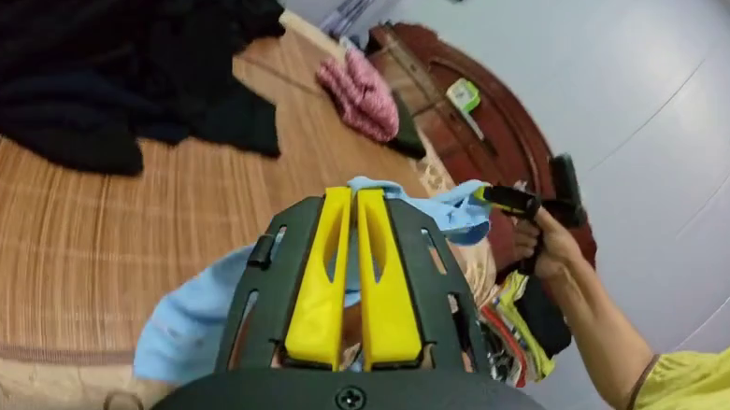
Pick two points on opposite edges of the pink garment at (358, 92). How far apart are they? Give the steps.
True size ~ 33.4 cm
Edges: (341, 65), (389, 140)
Size in the image = sqrt((389 - 341)**2 + (140 - 65)**2) = 89 px
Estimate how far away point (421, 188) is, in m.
1.110
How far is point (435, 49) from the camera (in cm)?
161.8
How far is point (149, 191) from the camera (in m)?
0.281
